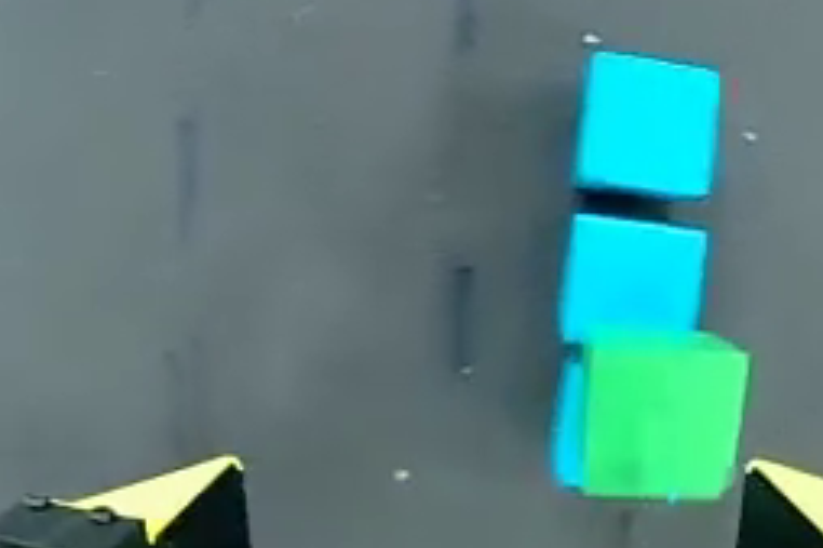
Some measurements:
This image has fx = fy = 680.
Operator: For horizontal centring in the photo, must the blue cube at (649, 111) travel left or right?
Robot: Left.
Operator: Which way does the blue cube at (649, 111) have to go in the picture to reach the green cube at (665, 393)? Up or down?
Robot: Down.
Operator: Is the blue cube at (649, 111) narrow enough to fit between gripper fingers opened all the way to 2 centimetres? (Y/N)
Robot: N.
